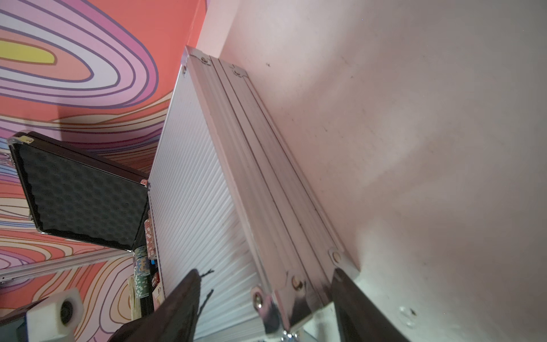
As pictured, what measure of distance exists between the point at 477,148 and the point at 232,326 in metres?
0.155

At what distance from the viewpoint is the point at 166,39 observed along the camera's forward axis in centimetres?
32.8

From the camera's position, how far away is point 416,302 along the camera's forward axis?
10.1 centimetres

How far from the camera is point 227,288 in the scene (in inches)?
4.72

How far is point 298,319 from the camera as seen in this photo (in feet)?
0.276

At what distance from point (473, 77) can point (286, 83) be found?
0.389 feet

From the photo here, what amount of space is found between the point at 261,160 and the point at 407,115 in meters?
0.089

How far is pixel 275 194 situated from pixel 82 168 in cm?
39.4

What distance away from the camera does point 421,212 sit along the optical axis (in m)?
0.101

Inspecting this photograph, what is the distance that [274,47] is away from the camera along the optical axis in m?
0.184

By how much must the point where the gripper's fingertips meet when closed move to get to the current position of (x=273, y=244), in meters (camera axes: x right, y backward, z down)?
(0.004, -0.004, -0.015)

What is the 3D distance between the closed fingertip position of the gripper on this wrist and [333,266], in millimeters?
43

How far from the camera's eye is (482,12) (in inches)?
3.38

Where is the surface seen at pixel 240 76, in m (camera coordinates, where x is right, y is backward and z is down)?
(-0.026, -0.196, -0.090)

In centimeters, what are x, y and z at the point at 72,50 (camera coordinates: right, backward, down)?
(-29.7, -29.5, -17.3)

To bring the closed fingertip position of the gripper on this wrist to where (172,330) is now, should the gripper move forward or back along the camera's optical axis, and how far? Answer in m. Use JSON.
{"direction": "back", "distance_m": 0.032}

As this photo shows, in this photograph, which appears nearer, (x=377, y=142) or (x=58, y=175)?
(x=377, y=142)

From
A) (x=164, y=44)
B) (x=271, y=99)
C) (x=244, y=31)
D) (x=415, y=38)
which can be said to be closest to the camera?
(x=415, y=38)

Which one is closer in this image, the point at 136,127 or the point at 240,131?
the point at 240,131

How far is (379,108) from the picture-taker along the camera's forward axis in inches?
4.58

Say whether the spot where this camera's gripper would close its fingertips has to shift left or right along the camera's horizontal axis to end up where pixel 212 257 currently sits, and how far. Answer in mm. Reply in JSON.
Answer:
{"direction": "left", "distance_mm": 38}

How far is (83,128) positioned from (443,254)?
22.22 inches

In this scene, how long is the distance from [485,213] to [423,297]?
4.9 centimetres

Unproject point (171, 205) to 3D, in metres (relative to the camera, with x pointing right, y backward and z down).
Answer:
(-0.101, -0.207, 0.035)

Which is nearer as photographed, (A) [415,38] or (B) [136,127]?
(A) [415,38]

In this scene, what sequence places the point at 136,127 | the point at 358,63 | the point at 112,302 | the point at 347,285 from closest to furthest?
the point at 347,285
the point at 358,63
the point at 136,127
the point at 112,302

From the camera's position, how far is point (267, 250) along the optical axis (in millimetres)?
95
